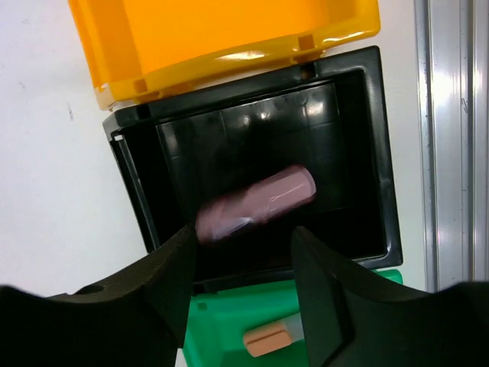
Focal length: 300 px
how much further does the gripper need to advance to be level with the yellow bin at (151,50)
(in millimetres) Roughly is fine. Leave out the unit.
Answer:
144
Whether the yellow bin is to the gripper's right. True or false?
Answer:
False.
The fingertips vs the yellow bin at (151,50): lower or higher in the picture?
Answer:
Lower.
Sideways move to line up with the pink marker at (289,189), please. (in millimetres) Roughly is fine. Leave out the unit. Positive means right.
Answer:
+33
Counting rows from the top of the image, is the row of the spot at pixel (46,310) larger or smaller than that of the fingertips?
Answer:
Larger.
